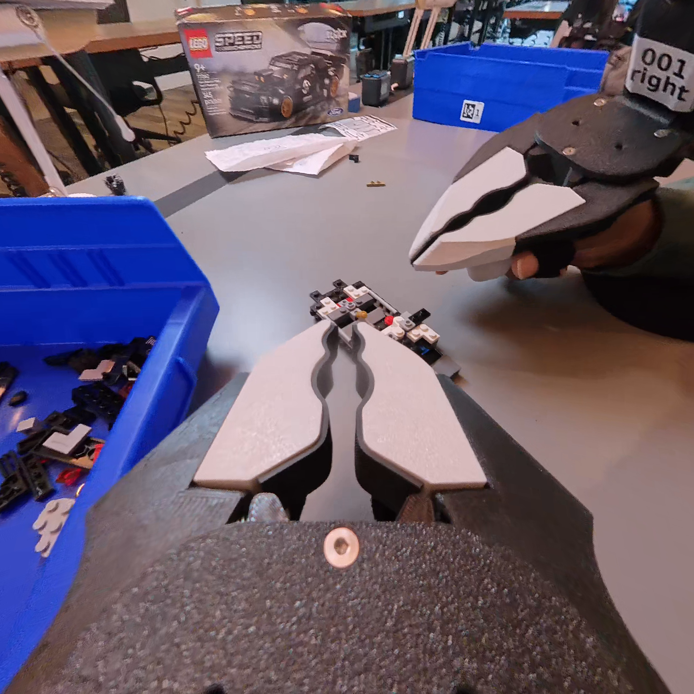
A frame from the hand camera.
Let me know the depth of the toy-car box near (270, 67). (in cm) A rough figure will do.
approximately 47 centimetres
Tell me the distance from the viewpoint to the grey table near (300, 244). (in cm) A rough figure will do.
approximately 31 centimetres
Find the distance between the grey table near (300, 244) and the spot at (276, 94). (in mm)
approximately 391 millimetres
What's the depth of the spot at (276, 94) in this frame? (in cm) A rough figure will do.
approximately 51 centimetres
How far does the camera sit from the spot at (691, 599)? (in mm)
approximately 128 millimetres
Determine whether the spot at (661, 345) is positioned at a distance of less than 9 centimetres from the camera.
no
